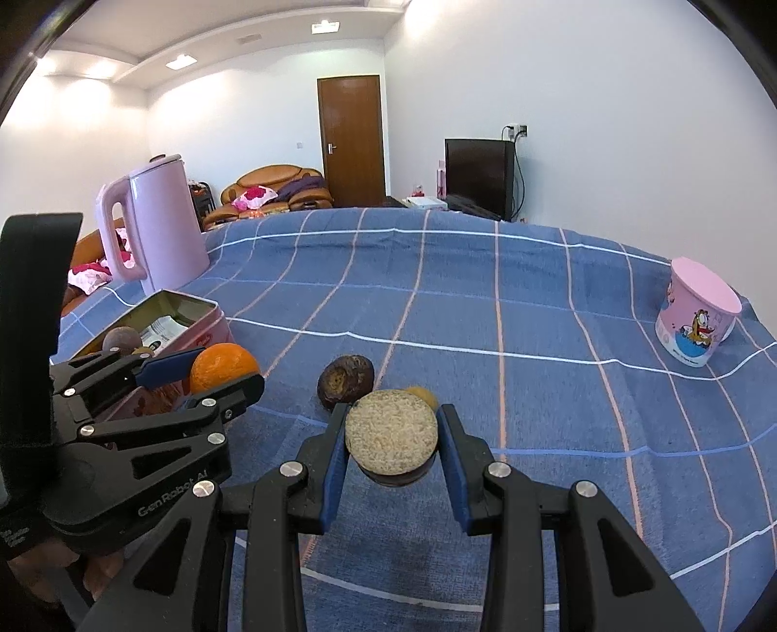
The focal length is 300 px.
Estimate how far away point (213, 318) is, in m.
0.22
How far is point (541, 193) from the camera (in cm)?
126.0
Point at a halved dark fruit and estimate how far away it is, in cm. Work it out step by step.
Location: (346, 380)
Edges: (317, 394), (373, 366)
Apparent size = sqrt((373 - 317)**2 + (394 - 366)**2) = 63 px
Physical size ~ 4.1 cm
Distance = focal length * physical size / apparent size = 300 * 4.1 / 63 = 19.5 cm
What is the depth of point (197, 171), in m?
3.06
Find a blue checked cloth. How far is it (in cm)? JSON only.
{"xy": [527, 327], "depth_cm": 25.7}
